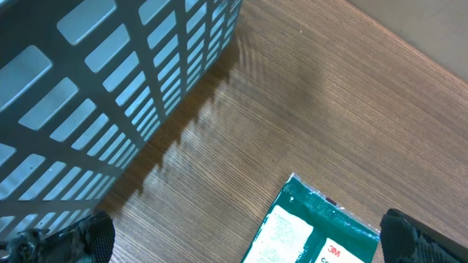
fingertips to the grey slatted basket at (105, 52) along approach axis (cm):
6
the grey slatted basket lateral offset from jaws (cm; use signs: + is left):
7
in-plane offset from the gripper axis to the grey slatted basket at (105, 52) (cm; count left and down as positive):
[7, -5]
